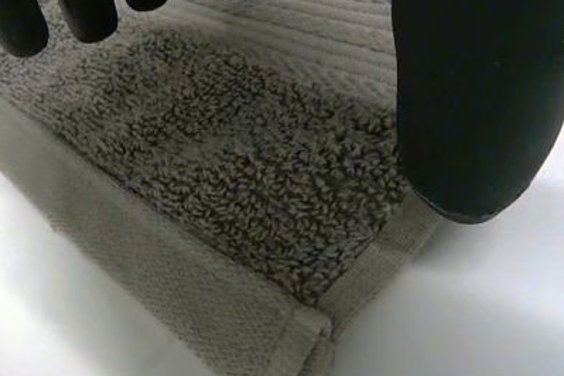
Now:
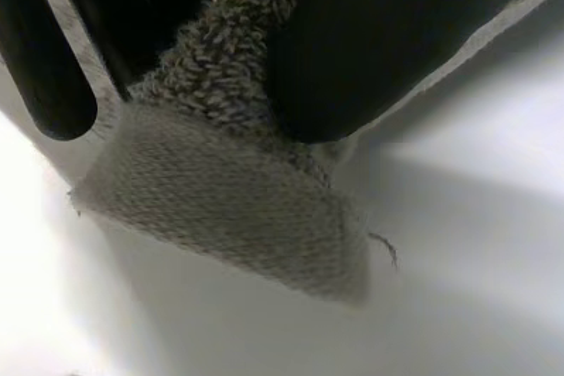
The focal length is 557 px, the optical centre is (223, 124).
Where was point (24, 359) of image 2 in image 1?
out of view
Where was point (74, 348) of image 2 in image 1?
out of view
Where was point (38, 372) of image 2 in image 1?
out of view
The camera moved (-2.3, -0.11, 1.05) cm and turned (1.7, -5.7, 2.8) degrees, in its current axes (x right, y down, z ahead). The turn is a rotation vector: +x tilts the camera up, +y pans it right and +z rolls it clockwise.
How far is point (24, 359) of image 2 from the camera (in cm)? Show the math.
In image 1: out of view, so can't triangulate
Estimated depth ≈ 16.2 cm
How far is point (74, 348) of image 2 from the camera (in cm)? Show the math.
In image 1: out of view, so can't triangulate
Estimated depth ≈ 15.6 cm
